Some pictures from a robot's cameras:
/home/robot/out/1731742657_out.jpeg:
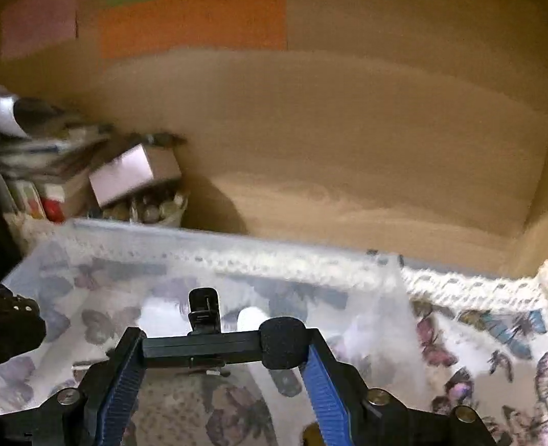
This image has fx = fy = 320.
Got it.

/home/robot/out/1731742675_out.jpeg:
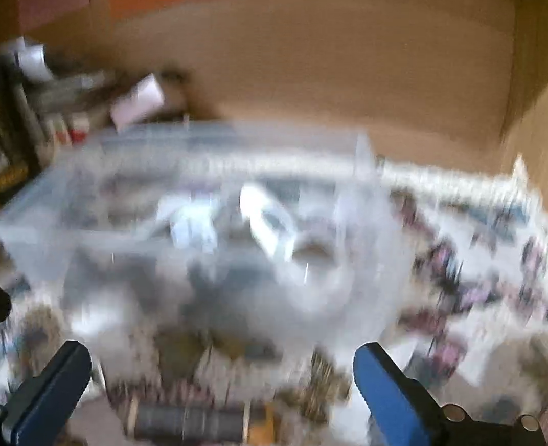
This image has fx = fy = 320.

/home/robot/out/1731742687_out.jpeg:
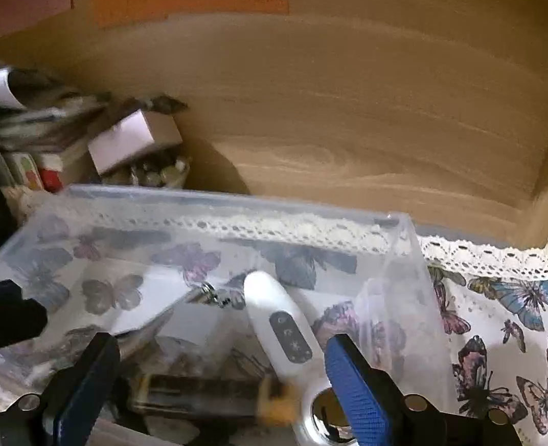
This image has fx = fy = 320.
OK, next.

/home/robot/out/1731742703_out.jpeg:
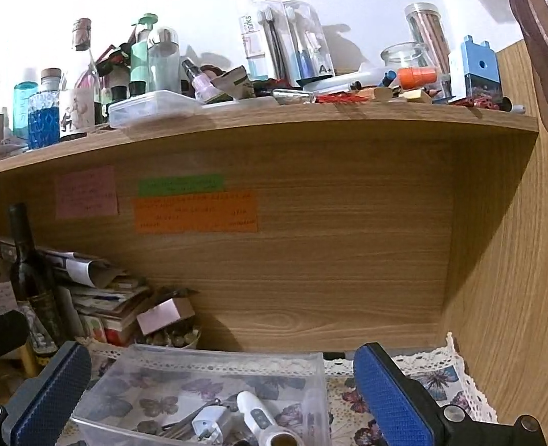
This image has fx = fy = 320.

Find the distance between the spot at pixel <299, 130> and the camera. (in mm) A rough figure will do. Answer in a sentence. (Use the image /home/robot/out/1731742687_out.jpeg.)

As far as I can tell, the spot at pixel <299, 130> is 315mm from the camera.

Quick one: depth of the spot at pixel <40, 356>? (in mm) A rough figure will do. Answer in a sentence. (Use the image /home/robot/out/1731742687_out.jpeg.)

The camera's distance to the spot at pixel <40, 356> comes out to 160mm.

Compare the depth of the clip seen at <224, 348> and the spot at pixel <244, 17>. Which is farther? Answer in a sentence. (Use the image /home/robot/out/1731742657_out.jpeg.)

Comparing how far the clip seen at <224, 348> and the spot at pixel <244, 17> are from the camera, the farther is the spot at pixel <244, 17>.

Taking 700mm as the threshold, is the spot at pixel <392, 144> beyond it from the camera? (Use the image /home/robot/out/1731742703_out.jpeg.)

no

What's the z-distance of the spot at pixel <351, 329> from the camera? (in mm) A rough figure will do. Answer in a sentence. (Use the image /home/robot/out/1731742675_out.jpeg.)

The estimated depth of the spot at pixel <351, 329> from the camera is 159mm.

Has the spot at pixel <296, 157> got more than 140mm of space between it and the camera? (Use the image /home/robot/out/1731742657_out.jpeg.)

yes

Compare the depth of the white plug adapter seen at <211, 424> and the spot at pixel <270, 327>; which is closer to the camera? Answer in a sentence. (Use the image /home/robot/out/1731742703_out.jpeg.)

Of the white plug adapter seen at <211, 424> and the spot at pixel <270, 327>, the one in front from the camera's view is the white plug adapter seen at <211, 424>.

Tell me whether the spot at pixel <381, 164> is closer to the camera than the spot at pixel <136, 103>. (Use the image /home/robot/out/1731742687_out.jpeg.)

no

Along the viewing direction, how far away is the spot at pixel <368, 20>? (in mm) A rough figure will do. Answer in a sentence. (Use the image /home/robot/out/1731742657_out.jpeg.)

Looking through the camera, the spot at pixel <368, 20> is about 242mm away.

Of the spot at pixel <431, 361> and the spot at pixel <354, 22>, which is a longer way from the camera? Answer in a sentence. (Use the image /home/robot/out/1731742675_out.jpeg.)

When the spot at pixel <431, 361> and the spot at pixel <354, 22> are compared by camera distance, the farther is the spot at pixel <354, 22>.

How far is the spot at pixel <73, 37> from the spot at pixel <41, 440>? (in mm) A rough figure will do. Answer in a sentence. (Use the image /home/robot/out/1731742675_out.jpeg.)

The vector from the spot at pixel <73, 37> to the spot at pixel <41, 440> has a length of 487mm.

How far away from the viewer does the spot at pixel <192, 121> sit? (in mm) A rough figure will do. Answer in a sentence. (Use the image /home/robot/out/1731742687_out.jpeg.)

Looking through the camera, the spot at pixel <192, 121> is about 322mm away.

